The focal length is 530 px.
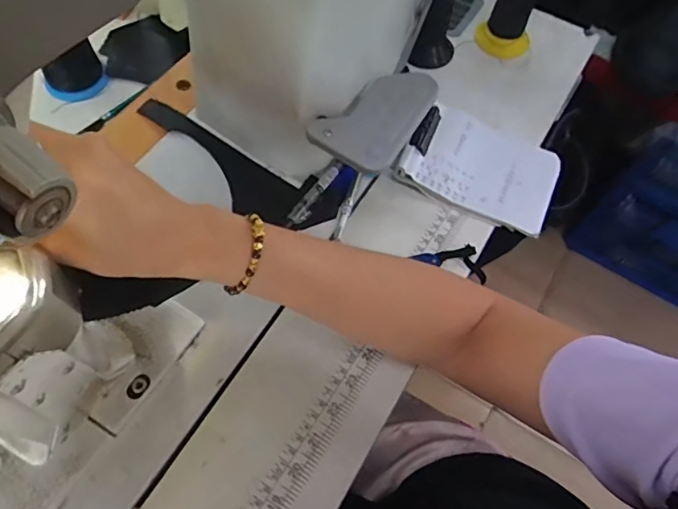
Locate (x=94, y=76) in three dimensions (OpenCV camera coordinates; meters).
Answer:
(-0.257, -0.187, 0.552)

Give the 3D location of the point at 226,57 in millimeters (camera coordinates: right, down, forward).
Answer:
(-85, -149, 396)

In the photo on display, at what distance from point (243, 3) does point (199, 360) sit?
10.28 inches

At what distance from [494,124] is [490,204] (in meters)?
0.137

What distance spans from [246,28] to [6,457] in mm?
334

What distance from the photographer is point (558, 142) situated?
64.5 centimetres

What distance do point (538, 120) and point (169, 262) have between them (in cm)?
45.0

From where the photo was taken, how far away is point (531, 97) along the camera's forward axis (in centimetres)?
57.1

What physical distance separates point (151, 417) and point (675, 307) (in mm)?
1743

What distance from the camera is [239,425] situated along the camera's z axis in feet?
1.308

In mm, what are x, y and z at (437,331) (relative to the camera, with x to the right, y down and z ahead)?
(65, 51, 350)

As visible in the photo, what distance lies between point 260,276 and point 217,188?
7.42 inches

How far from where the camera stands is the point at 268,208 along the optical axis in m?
0.482

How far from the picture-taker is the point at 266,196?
1.594ft

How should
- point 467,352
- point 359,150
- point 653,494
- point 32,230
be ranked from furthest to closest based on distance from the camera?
point 359,150, point 467,352, point 653,494, point 32,230

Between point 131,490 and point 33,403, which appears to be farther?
point 131,490

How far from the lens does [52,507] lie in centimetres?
35.3

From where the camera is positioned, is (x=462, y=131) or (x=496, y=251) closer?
(x=462, y=131)

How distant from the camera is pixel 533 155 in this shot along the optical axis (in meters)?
0.538

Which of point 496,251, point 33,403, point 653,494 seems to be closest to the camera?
point 653,494

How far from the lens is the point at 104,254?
0.265m

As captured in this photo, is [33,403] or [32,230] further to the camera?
[33,403]

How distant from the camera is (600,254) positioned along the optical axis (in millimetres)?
1680
